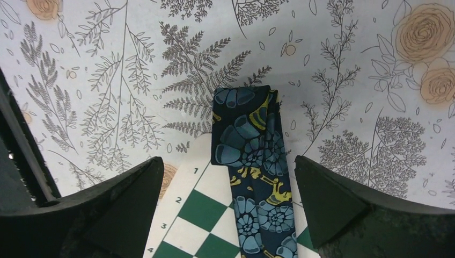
**Gripper aimed at the dark navy floral fabric necktie, within 2.6 cm? Answer in JSON.**
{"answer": true}

**Work out how far left or right the chequered board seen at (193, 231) is from the claw. Use cm. Answer in JSON. Count left as positive.**
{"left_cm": 3.6}

**Say the depth of the dark navy floral fabric necktie. Use cm. Answer in JSON.**
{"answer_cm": 15.7}

